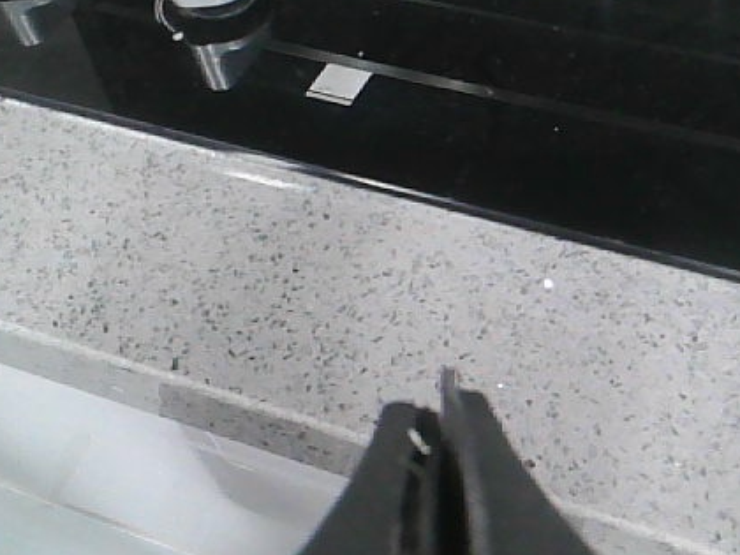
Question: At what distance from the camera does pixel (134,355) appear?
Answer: 11.0 inches.

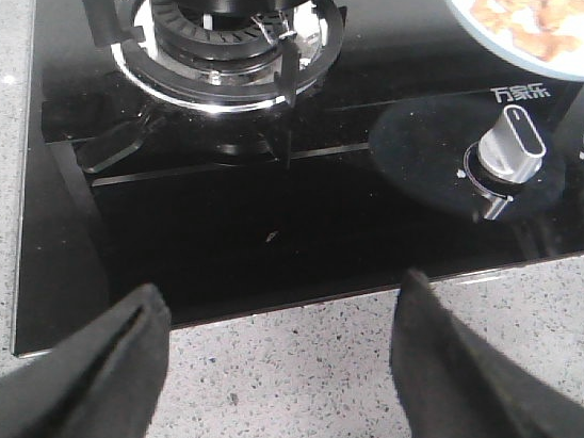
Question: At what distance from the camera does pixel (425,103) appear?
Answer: 15.7 inches.

